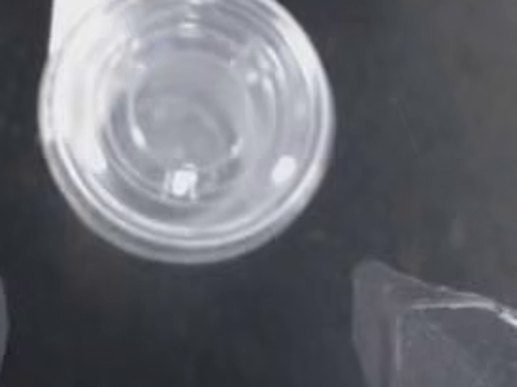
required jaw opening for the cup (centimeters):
5
